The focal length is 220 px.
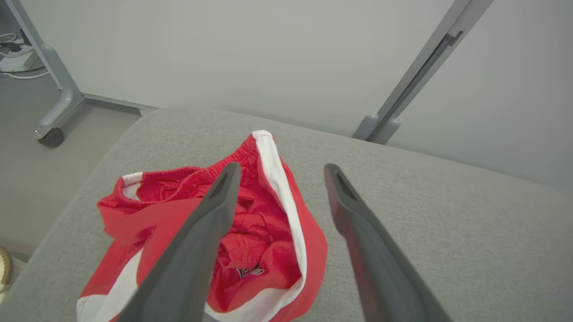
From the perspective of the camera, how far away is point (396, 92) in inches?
23.39

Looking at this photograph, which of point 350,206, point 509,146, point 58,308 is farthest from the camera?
point 509,146

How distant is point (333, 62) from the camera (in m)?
0.547

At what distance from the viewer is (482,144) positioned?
682 millimetres

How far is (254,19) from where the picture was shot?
0.495 meters

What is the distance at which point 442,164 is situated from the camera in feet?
1.355

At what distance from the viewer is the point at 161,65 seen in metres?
0.621

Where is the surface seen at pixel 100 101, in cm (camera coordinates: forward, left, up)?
(78.0, 67.9, 19.5)

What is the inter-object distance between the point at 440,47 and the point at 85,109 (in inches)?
44.96

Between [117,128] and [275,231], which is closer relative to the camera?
[275,231]

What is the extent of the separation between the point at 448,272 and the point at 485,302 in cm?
5.1

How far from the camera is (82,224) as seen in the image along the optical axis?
0.242 meters

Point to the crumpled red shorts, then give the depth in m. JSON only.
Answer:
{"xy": [273, 242], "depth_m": 0.194}

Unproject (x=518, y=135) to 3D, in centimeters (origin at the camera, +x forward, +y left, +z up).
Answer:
(63.0, -70.0, 5.8)

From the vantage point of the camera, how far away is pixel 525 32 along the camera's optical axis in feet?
1.414

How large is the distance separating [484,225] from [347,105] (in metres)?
0.427

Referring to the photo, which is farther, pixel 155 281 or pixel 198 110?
pixel 198 110

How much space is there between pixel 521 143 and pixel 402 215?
26.64 inches
